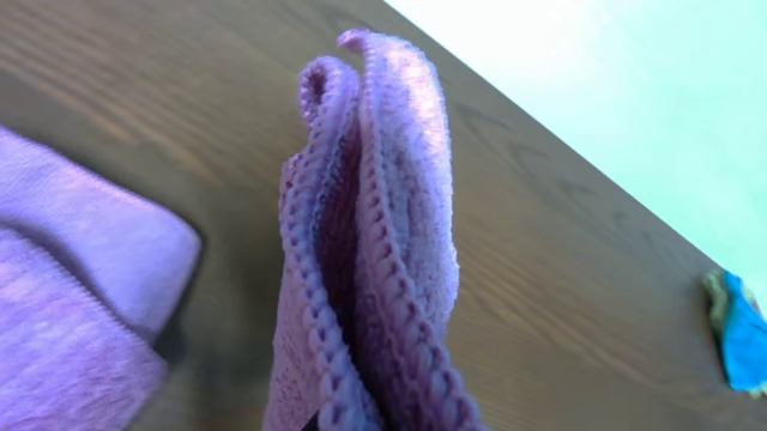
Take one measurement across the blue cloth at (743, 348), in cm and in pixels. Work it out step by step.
Real size ≈ 16.9 cm
Opposite edges: (743, 291), (743, 390)
Apparent size = 390 − 291 = 99 px
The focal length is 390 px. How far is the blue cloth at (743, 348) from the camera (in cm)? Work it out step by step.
Depth = focal length × real size ÷ apparent size = 390 × 16.9 ÷ 99 = 66.6 cm
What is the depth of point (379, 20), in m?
0.471
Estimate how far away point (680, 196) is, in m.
0.699
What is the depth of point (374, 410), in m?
0.063
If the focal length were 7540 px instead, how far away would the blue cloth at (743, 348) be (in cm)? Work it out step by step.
Depth = focal length × real size ÷ apparent size = 7540 × 16.9 ÷ 99 = 1287.1 cm
